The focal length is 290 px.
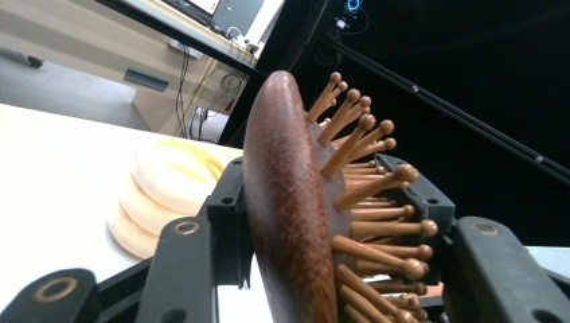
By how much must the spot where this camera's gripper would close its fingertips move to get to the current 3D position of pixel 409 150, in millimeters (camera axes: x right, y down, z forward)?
(523, -57, 1142)

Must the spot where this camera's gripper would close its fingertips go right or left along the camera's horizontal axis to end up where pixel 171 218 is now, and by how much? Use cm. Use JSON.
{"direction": "left", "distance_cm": 11.3}

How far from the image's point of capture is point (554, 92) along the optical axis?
0.976m

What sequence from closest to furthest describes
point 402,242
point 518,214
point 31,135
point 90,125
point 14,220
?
point 402,242
point 14,220
point 31,135
point 90,125
point 518,214

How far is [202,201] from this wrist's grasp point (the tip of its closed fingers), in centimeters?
17.2

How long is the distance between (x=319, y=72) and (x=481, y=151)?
85.0cm

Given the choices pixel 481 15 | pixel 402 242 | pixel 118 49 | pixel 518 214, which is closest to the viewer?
pixel 402 242

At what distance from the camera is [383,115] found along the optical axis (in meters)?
1.337

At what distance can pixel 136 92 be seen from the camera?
6.579ft

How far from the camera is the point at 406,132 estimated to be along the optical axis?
4.144ft

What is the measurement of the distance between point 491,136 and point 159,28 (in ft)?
4.135

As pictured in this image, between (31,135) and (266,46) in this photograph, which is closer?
(31,135)

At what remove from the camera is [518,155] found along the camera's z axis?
1016 mm

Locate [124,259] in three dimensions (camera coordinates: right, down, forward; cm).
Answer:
(-15.2, 9.1, 27.2)

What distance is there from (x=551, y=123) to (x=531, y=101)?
3.72 inches

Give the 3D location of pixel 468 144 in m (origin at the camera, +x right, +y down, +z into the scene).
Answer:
(0.702, -0.065, 1.114)

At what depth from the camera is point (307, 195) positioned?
0.063 m

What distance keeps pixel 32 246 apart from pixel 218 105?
1656 mm

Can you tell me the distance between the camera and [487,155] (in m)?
1.082

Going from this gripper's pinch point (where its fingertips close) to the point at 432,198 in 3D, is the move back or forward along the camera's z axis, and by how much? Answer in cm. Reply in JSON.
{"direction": "back", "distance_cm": 3.0}

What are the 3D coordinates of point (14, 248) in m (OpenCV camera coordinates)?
(-0.212, 0.068, 0.226)

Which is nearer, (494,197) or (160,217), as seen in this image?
(160,217)

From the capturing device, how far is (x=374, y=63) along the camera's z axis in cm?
129.5

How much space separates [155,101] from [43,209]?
68.19 inches

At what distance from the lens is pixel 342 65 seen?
1.484 metres

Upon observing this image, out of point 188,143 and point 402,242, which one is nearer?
point 402,242

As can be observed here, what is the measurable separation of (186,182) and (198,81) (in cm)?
150.6
